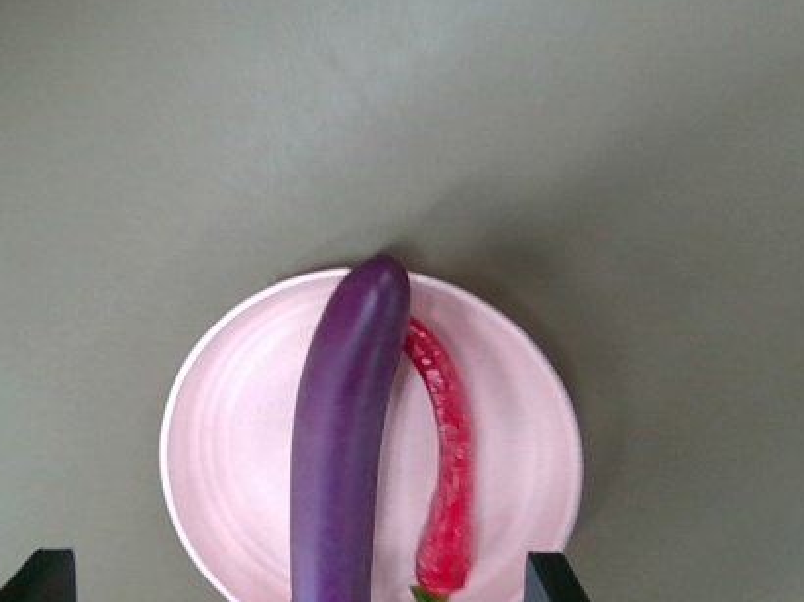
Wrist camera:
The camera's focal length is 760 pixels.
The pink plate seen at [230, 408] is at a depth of 0.375 metres.
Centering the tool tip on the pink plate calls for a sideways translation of 0.050 metres left.
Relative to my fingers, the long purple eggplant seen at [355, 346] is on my right.
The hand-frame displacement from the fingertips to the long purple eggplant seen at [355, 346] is 0.012 metres right, 0.024 metres up and 0.144 metres forward.
